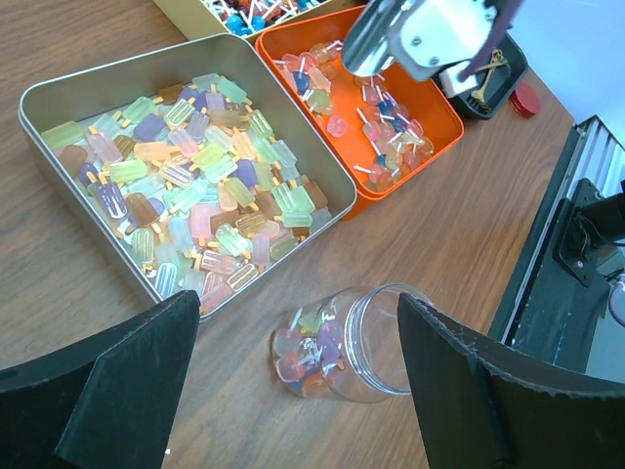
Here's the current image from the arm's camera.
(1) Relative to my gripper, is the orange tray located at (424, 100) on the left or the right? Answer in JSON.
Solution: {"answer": "right"}
